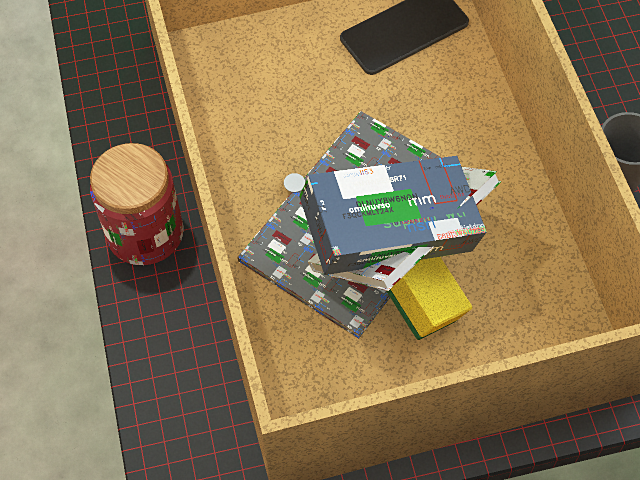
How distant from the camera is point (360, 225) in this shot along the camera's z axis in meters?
1.167

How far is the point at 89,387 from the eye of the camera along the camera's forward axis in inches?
84.57

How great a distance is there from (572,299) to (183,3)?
0.570 m

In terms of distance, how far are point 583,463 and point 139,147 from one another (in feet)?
3.761

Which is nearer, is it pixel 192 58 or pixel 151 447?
pixel 151 447

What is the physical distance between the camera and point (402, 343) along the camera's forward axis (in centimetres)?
126.6

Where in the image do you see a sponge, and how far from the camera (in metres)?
(429, 297), 1.228 metres

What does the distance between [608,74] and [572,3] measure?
0.113 metres

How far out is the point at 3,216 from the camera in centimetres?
232.1

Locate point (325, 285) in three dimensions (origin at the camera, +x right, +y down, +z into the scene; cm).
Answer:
(0.6, 4.9, 128.8)

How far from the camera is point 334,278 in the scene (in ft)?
4.237

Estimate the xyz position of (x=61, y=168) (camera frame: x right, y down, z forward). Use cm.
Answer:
(-50.8, -14.1, 237.2)

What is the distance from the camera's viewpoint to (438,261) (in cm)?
126.1

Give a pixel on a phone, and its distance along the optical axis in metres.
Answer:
(402, 32), 1.454 metres

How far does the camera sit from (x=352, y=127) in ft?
4.544

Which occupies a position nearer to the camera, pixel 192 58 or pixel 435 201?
pixel 435 201

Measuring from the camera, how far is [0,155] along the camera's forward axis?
2.388 meters

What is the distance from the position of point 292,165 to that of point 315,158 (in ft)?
0.091

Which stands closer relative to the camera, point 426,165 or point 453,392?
point 453,392
